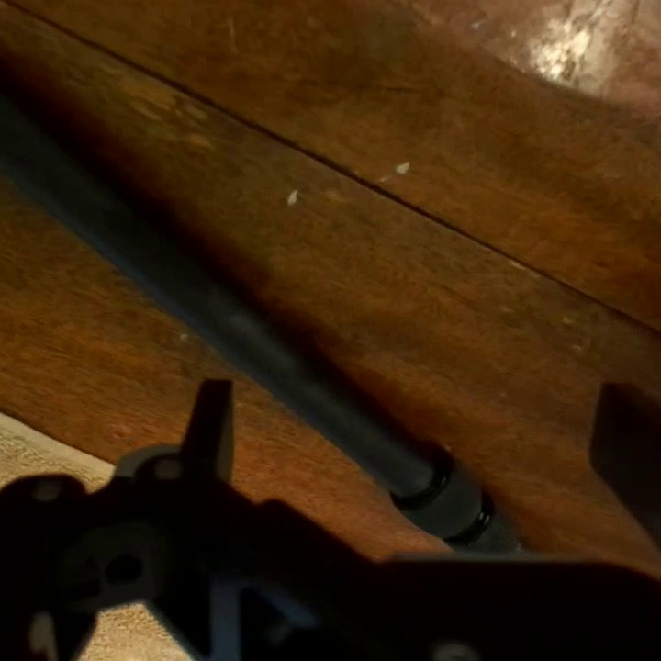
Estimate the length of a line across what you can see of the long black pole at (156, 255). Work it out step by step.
True size ≈ 2.0 cm
Endpoints: (135, 281), (171, 238)
Size in the image = √((171 - 135)² + (281 - 238)²) = 56 px
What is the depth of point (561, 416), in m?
0.300
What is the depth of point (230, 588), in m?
0.094
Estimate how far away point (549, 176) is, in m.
0.240
